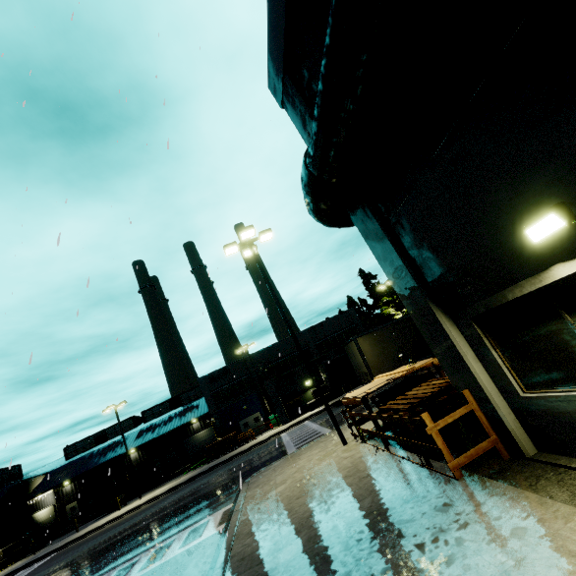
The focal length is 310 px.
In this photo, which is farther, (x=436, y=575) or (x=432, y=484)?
(x=432, y=484)

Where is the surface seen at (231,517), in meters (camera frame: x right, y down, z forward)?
(-1.98, 8.10, 11.08)

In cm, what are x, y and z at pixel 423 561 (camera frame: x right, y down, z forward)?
(178, 359, 409)

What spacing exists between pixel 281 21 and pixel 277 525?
1202 centimetres

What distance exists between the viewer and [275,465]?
596 inches

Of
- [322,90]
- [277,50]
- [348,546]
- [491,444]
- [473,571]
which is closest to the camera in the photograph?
[473,571]

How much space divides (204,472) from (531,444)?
30008 mm

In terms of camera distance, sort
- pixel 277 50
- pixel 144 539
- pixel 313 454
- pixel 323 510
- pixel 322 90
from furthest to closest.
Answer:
pixel 144 539
pixel 313 454
pixel 277 50
pixel 323 510
pixel 322 90

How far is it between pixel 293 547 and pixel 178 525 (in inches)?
433

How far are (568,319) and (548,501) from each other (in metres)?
2.37

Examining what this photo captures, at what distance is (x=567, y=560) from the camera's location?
10.2 feet

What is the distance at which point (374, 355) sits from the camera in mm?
18477

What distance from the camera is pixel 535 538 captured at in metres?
3.57

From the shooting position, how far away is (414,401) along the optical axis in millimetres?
7716

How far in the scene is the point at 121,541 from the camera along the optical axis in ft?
56.6

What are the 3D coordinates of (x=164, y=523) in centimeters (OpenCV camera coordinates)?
(-631, 1209, 1616)

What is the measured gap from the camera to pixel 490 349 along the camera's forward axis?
18.1 ft

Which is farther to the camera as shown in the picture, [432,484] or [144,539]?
[144,539]

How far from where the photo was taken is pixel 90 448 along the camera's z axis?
1935 inches

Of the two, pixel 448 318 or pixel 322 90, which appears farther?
pixel 448 318

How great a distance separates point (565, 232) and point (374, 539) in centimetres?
534

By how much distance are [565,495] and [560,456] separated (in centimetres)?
99

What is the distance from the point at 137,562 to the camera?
11.7 m
